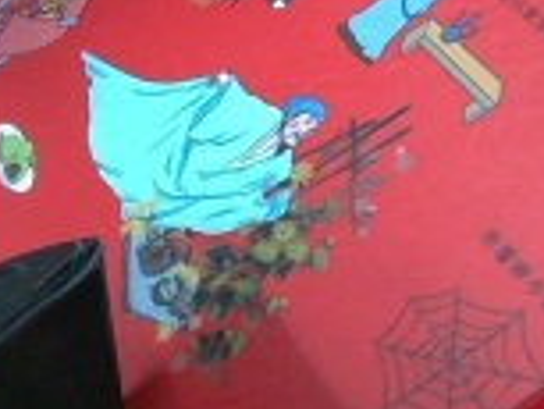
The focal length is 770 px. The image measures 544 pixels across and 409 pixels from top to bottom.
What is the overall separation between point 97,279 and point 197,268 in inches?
0.92

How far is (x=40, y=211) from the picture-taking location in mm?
126

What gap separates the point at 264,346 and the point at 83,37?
3.12 inches

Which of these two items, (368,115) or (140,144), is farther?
(140,144)

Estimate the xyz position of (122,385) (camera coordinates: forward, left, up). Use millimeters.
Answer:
(101, 18, -23)

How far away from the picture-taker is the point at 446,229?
0.100 m

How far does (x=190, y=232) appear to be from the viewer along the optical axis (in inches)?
4.49

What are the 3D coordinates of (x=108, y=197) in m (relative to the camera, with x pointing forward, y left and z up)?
(0.121, 0.023, 0.001)

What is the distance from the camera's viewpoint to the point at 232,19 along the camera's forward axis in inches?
5.56

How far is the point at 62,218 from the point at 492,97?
0.217 ft

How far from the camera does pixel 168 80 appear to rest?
0.141m

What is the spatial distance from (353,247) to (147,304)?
0.093 feet

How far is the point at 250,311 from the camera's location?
110mm

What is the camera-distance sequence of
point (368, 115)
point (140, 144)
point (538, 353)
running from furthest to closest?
point (140, 144)
point (368, 115)
point (538, 353)

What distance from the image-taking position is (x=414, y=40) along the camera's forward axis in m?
0.115

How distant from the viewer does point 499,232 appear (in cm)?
9.8

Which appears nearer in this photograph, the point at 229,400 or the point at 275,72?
the point at 229,400

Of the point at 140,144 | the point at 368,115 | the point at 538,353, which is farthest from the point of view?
the point at 140,144

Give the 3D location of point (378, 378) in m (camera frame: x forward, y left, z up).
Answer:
(0.096, -0.014, -0.022)

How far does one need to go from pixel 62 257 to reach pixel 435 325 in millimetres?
44

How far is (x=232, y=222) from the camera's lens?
4.68 inches
